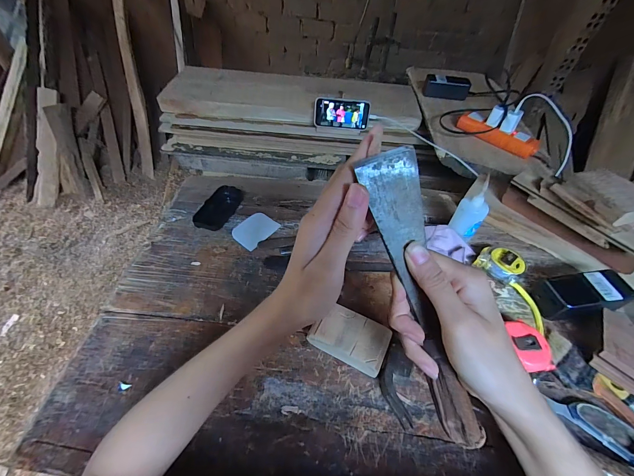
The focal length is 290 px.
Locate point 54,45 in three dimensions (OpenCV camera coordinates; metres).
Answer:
(-1.486, -1.089, 1.618)

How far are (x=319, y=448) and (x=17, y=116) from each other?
8.202 ft

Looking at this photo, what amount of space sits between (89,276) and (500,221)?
64.58 inches

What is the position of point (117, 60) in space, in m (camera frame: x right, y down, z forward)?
(-1.277, -1.136, 1.829)

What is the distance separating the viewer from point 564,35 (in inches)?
57.52

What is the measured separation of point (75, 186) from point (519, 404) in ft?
7.243

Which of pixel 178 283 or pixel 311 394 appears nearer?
pixel 311 394

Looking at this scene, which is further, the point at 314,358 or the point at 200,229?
the point at 200,229

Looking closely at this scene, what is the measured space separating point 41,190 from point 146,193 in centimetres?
55.5

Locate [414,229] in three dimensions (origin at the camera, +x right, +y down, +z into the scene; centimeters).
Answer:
(7.1, -0.6, 20.8)

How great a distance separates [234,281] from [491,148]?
0.705 meters

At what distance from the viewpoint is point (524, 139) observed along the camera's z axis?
0.702 meters

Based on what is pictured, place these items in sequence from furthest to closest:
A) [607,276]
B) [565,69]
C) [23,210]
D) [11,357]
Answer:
[23,210] > [565,69] > [11,357] > [607,276]

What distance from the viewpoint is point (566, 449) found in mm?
204

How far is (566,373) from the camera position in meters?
0.388

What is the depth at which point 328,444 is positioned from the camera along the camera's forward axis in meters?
0.334

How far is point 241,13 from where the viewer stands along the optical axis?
167.3 cm

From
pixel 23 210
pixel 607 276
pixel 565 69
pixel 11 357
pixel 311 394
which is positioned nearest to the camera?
pixel 311 394

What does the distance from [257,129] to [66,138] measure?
1519 millimetres

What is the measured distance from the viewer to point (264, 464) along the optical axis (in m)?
0.324

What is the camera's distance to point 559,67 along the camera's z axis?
1.495m

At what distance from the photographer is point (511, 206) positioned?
1.847 ft

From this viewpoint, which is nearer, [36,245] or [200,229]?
[200,229]
